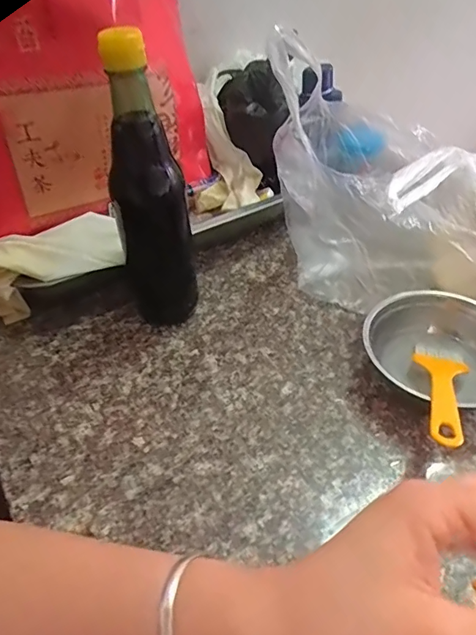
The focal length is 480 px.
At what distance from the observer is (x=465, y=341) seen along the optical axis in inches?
15.44

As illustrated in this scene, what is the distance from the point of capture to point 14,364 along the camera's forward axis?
0.428m

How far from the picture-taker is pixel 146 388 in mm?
402

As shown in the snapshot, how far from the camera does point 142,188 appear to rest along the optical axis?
37.2cm

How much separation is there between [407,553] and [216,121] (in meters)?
0.481

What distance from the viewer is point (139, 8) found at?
1.418 feet

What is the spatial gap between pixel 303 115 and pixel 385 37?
1.985ft

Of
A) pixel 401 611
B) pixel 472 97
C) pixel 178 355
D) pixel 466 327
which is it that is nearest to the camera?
pixel 401 611

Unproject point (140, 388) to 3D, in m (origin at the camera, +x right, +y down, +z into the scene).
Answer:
(-0.082, 0.060, 0.402)

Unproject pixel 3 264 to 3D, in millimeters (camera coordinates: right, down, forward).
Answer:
(-216, -49, 439)

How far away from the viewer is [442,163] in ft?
1.292

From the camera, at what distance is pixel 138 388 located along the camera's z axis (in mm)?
401

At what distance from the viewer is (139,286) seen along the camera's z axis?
0.494m

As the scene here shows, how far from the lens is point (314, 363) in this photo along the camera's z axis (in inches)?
16.31

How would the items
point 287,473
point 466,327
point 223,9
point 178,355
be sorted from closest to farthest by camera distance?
point 287,473 → point 466,327 → point 178,355 → point 223,9

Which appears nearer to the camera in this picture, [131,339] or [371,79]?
[131,339]

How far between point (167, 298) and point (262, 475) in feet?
0.768

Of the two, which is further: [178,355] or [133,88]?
[178,355]

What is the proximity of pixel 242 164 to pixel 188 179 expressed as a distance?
2.67 inches

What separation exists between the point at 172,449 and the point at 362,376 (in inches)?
6.58

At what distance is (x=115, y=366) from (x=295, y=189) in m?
0.217

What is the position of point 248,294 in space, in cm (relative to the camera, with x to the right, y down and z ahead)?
(1.1, -2.3, 48.3)

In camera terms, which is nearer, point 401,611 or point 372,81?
point 401,611
